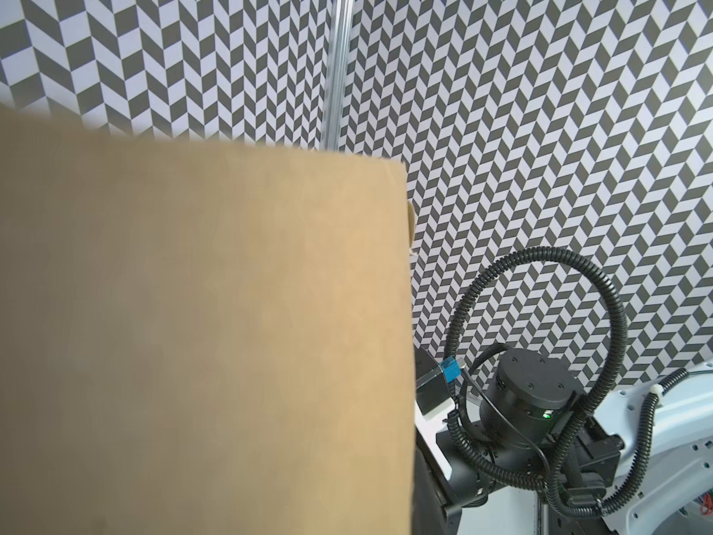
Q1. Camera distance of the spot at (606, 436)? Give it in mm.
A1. The camera is 237 mm from the spot at (606, 436).

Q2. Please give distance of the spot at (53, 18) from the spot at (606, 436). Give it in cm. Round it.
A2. Roughly 66 cm in a straight line.

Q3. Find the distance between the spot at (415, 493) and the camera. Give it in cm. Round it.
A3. Its depth is about 7 cm.

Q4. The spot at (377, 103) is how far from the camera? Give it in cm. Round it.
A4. It's about 67 cm away.

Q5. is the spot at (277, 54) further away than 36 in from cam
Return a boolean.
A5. false

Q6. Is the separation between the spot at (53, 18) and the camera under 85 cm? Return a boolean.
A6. true

